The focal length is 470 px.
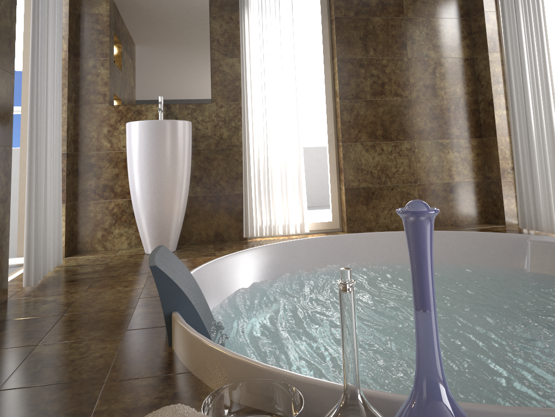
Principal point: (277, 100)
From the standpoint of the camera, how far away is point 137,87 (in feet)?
11.8

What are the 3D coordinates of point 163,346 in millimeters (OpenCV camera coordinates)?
(-300, 644, 1232)

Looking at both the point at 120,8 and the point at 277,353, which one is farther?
the point at 120,8

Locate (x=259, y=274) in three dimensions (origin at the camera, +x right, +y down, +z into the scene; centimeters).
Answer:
(-8, 75, 202)

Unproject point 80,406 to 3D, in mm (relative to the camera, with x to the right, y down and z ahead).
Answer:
(-496, 770, 1179)

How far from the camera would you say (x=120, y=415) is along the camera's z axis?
895 millimetres

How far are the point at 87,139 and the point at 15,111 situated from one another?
0.52 m

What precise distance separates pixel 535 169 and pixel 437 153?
2.57ft

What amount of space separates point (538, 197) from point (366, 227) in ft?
4.17

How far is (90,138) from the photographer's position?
138 inches

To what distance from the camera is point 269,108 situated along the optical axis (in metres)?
3.73

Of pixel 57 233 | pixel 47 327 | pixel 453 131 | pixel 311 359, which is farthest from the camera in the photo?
pixel 453 131

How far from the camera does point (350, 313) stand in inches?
27.2

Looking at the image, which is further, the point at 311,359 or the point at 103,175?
the point at 103,175

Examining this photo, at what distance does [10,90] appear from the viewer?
2284mm

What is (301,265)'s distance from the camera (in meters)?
2.19

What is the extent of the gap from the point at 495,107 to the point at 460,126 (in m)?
0.32

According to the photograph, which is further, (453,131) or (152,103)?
(453,131)

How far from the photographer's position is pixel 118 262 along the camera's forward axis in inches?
116

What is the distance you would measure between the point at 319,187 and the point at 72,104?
148 inches

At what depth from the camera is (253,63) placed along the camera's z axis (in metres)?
3.75

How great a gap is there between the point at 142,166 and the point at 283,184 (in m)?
1.11

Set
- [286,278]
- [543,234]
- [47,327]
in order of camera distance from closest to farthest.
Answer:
[47,327] < [286,278] < [543,234]
